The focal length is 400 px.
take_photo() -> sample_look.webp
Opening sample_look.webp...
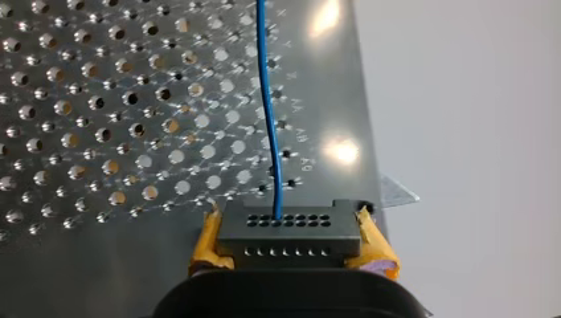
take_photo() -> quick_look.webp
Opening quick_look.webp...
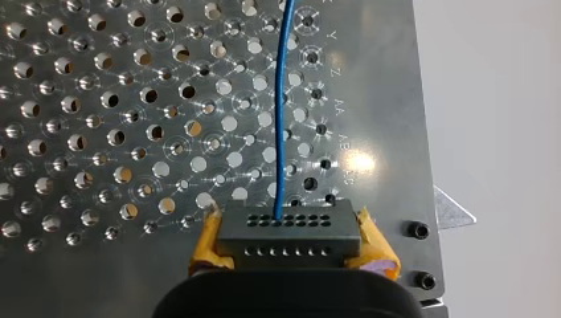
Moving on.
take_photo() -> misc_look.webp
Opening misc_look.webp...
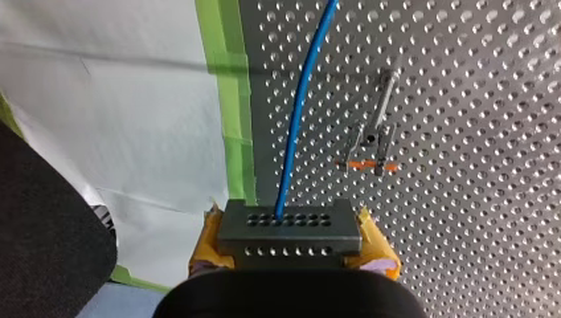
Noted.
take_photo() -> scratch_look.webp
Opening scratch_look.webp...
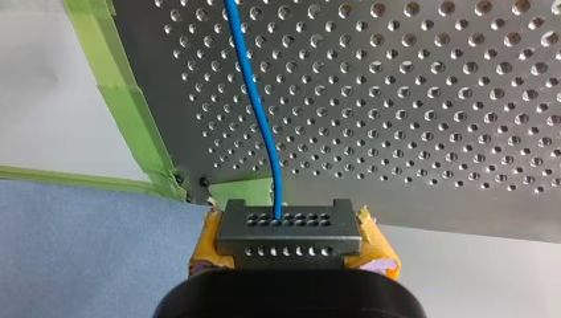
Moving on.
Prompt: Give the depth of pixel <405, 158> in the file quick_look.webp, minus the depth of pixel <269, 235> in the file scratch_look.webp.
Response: 11.6 cm

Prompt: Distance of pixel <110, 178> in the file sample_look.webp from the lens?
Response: 24.8 cm

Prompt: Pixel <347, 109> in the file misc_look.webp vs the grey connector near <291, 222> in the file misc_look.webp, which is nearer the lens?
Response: the grey connector near <291, 222> in the file misc_look.webp

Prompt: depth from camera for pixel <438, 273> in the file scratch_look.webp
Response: 43.6 cm

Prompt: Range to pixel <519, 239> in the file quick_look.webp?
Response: 26.5 cm

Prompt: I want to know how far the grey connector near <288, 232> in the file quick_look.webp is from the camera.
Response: 11.5 cm

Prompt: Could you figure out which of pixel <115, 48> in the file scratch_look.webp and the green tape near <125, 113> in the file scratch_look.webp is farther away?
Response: the green tape near <125, 113> in the file scratch_look.webp

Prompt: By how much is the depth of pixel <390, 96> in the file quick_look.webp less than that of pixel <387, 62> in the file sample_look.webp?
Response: 6.5 cm

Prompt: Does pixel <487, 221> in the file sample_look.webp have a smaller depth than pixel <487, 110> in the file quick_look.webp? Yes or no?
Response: no

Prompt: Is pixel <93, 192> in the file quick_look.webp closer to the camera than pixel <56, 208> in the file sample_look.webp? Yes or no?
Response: yes

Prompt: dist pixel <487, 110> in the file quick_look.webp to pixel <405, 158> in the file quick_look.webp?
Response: 7.4 cm

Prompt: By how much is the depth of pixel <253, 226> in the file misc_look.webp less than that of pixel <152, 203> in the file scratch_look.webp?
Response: 36.7 cm

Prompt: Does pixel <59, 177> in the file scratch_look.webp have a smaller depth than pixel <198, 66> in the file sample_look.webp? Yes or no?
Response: no

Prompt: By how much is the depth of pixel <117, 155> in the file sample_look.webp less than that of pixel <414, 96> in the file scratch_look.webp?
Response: 3.8 cm

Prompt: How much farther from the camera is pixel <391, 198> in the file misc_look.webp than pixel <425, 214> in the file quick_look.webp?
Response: 23.7 cm

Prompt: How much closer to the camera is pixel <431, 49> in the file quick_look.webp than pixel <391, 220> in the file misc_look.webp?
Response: 23.8 cm

